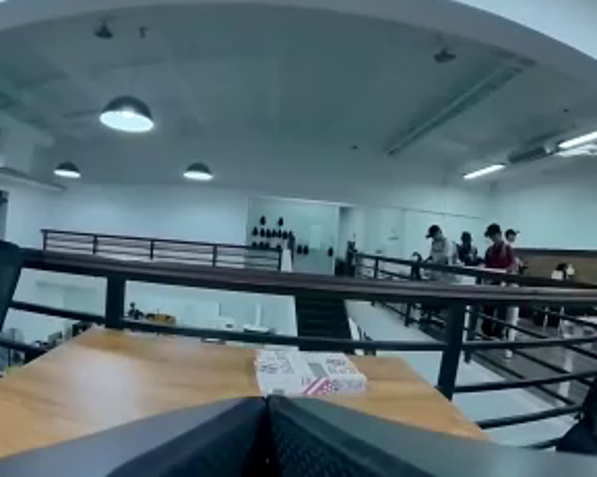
Of pixel [147, 395] and pixel [209, 279], the one farther from the camera is pixel [209, 279].
The nearer to the camera, of pixel [139, 273] and pixel [416, 416], is pixel [416, 416].
Of pixel [348, 393] and pixel [366, 5], the more remote from the camera is pixel [366, 5].
In this image, the depth of pixel [25, 13] is roughly 117 cm.
Pixel [25, 13] and pixel [209, 279] sit about 189 cm from each other.
